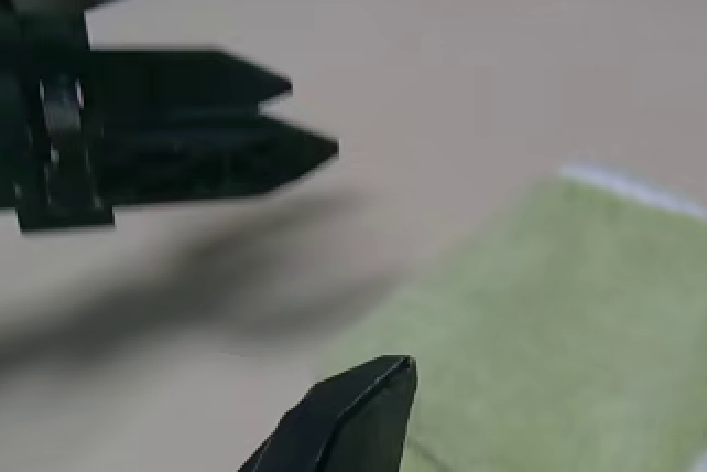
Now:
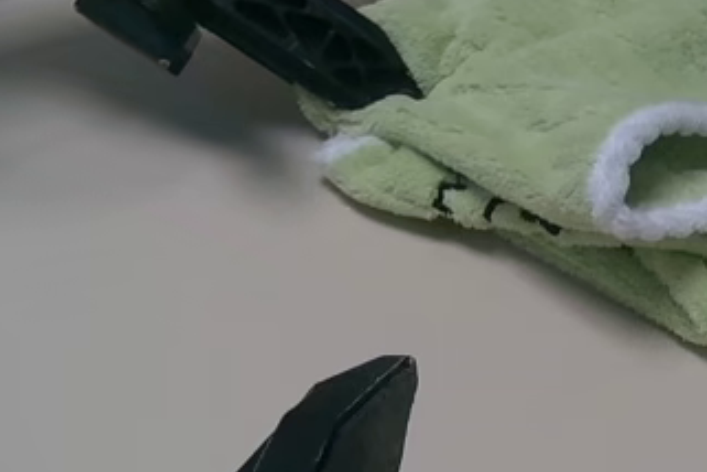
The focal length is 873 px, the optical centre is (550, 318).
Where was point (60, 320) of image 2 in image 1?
out of view
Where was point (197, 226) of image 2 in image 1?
out of view
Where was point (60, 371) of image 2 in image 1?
out of view
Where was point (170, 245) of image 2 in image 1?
out of view
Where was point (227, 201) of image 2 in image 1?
out of view
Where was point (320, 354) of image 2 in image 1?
out of view
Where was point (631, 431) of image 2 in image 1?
out of view
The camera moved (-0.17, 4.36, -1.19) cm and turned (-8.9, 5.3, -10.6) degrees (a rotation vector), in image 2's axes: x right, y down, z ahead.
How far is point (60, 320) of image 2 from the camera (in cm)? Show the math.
Match in image 1: out of view, so can't triangulate
Depth by eye ≈ 21.7 cm
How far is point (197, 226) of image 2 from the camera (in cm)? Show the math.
Match in image 1: out of view, so can't triangulate
Depth by eye ≈ 24.6 cm
